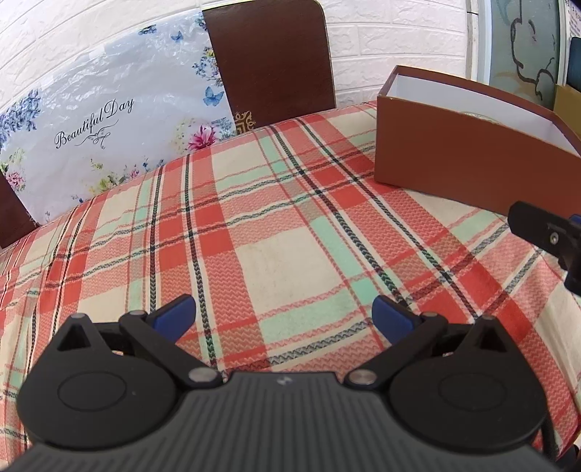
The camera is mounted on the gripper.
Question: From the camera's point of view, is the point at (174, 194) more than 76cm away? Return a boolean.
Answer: false

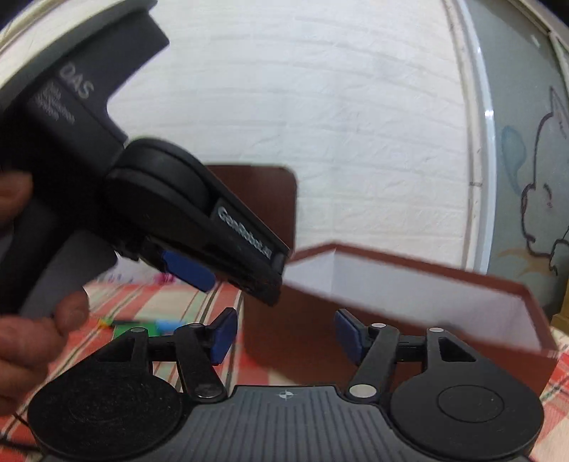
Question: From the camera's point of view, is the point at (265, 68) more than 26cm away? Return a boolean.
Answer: true

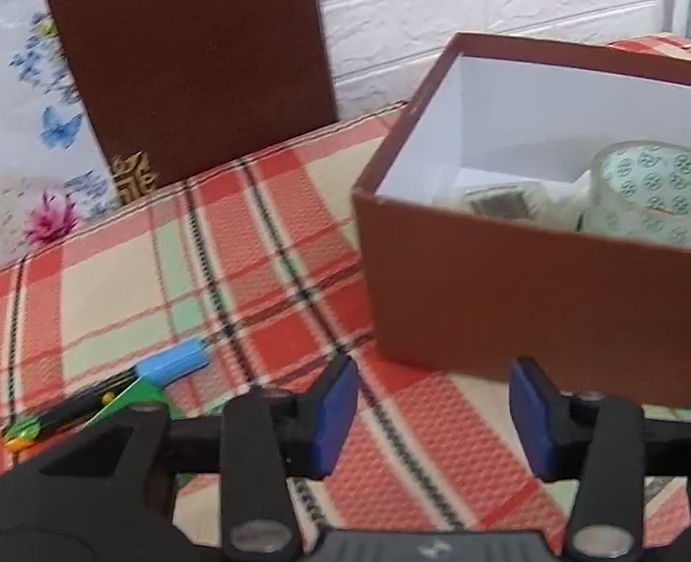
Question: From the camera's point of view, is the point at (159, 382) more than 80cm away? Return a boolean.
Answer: false

